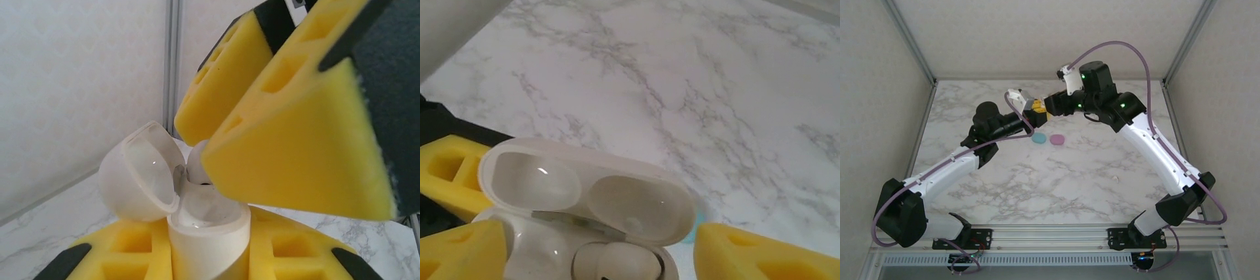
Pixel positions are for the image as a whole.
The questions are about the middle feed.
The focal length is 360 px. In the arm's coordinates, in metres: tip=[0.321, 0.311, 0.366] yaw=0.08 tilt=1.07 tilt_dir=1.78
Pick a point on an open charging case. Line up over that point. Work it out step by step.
Open charging case: at (533, 262)
Going straight down, the gripper lands at: (604, 233)
Offset right in the picture ≈ -0.019 m
Offset up in the picture ≈ -0.007 m
Picture right, in the arm's axes = (cos(yaw), sin(yaw)) = (cos(0.08), sin(0.08)) = (0.997, 0.080)
Picture up, in the arm's axes = (-sin(yaw), cos(yaw)) = (-0.080, 0.997)
Move = offset right × picture right + offset up × picture up = -0.019 × (0.997, 0.080) + (-0.007) × (-0.080, 0.997) = (-0.018, -0.008) m
Target = tip + move = (0.321, 0.311) + (-0.018, -0.008) = (0.303, 0.303) m
Length of the move = √((-0.018)² + (-0.008)²) = 0.01970 m
Lined up to begin with (within 0.02 m)? 0.01970 < 0.02, so yes
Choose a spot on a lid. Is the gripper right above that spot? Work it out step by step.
Lid: at (579, 193)
Going straight down, the gripper lands at: (604, 233)
Offset right in the picture ≈ -0.004 m
Offset up in the picture ≈ 0.009 m
Picture right, in the arm's axes = (cos(yaw), sin(yaw)) = (cos(0.08), sin(0.08)) = (0.997, 0.080)
Picture up, in the arm's axes = (-sin(yaw), cos(yaw)) = (-0.080, 0.997)
Move = offset right × picture right + offset up × picture up = -0.004 × (0.997, 0.080) + 0.009 × (-0.080, 0.997) = (-0.005, 0.009) m
Target = tip + move = (0.321, 0.311) + (-0.005, 0.009) = (0.316, 0.320) m
Length of the move = √((-0.005)² + 0.009²) = 0.010 m
Lined up (within 0.02 m)? 0.010 < 0.02, so yes
